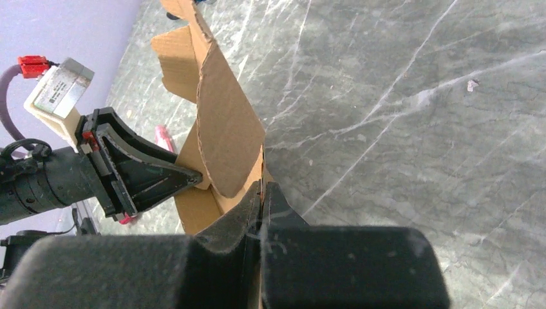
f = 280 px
- how far away is the point at x=250, y=296 from the camera in this shot
A. 41.9 cm B. 12.3 cm C. 6.7 cm D. 22.7 cm
- C
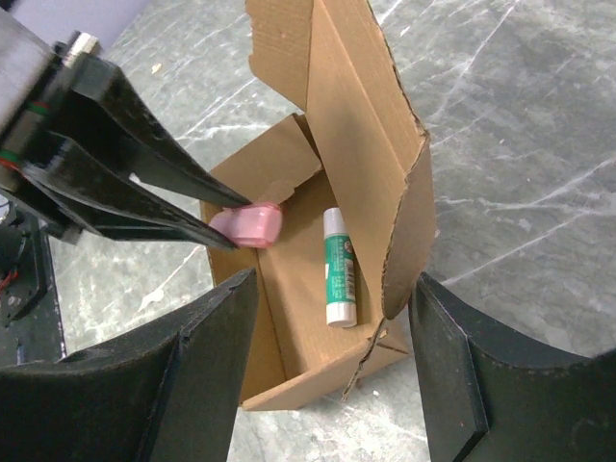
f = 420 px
- how far away is the point at x=38, y=128 from the camera in this shot
A. 18.5 cm B. 27.3 cm C. 59.1 cm D. 40.1 cm
- A
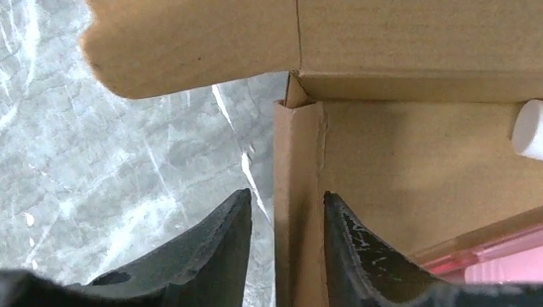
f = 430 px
- how far away is the point at x=459, y=157 from the camera in this shot
A. 10.5 cm B. 15.4 cm
- B
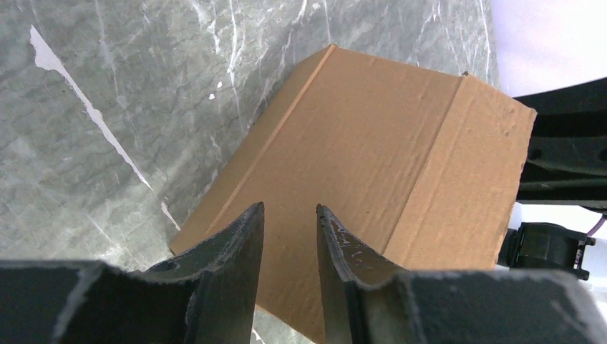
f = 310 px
- how far away is the point at x=525, y=51 from the camera in this shot
A. 25.9 cm B. 56.2 cm
- B
